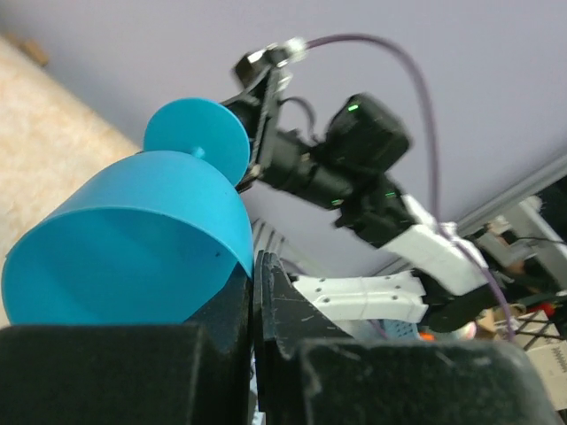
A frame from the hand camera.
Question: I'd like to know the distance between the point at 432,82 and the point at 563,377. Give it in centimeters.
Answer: Roughly 296.8 cm

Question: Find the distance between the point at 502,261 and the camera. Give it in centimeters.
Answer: Roughly 105.0 cm

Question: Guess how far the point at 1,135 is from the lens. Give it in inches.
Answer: Roughly 22.2 in

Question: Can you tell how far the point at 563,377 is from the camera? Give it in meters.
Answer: Roughly 2.726 m

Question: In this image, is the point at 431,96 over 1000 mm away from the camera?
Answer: No

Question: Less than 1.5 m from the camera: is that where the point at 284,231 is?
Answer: Yes

